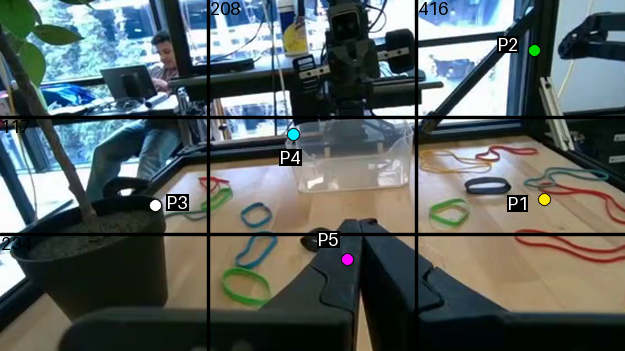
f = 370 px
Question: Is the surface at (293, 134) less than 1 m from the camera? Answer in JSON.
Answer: {"estimate": true}

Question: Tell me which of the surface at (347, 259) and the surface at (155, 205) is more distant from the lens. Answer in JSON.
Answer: {"estimate": "surface at (155, 205)"}

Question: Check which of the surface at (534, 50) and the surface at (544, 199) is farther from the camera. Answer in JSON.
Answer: {"estimate": "surface at (534, 50)"}

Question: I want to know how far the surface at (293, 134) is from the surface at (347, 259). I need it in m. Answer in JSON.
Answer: {"estimate_m": 0.549}

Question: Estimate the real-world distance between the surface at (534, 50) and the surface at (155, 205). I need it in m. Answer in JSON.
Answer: {"estimate_m": 0.675}

